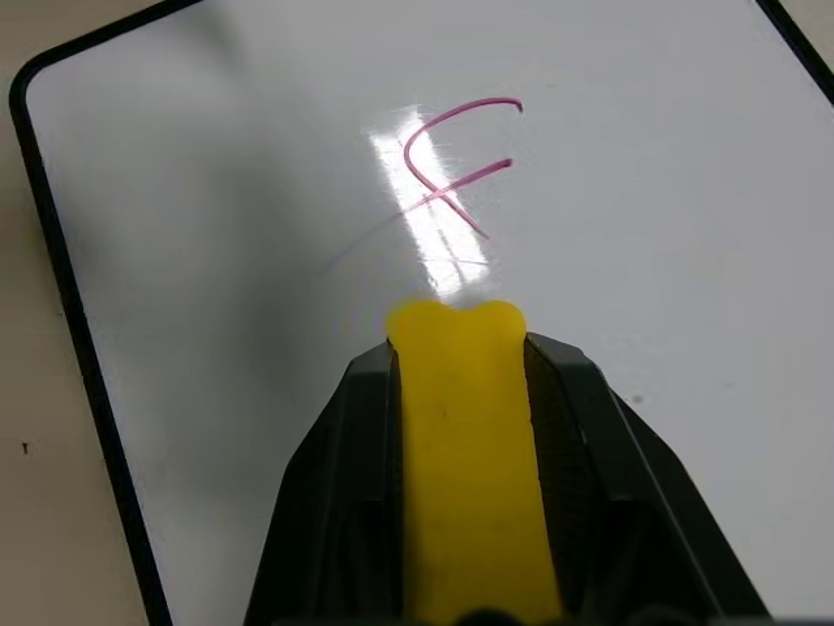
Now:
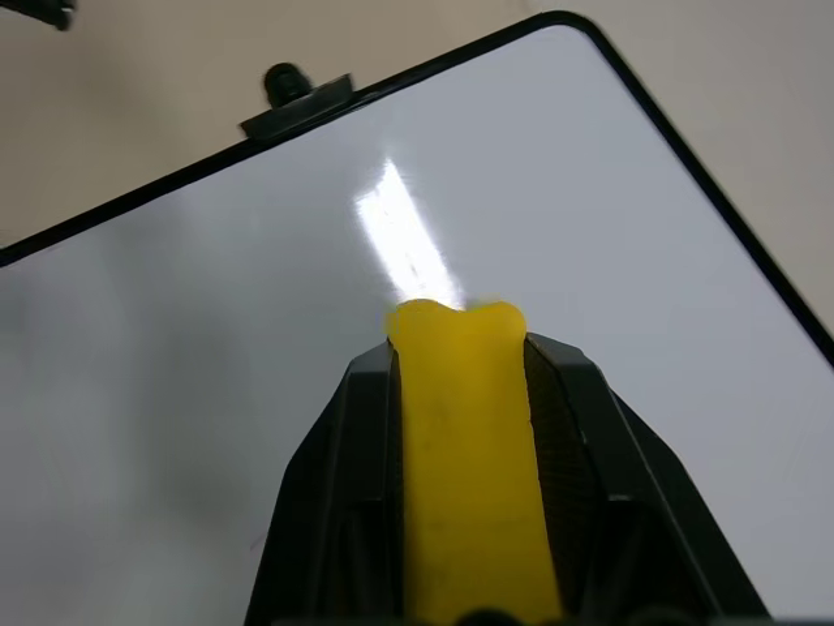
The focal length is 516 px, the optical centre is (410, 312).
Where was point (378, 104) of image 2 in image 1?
out of view
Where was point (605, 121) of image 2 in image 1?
out of view
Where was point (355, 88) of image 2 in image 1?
out of view
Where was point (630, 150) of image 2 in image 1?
out of view
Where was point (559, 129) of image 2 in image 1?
out of view
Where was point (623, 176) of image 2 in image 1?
out of view
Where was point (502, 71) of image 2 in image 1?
out of view
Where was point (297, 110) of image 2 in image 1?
out of view
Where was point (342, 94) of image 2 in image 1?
out of view
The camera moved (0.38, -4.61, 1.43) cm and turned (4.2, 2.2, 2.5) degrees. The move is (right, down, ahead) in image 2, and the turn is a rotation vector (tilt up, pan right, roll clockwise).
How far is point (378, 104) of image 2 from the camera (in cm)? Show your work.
Same point in image 1: out of view, so can't triangulate
Depth ≈ 13.8 cm
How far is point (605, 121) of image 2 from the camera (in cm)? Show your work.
Same point in image 1: out of view, so can't triangulate
Depth ≈ 13.5 cm
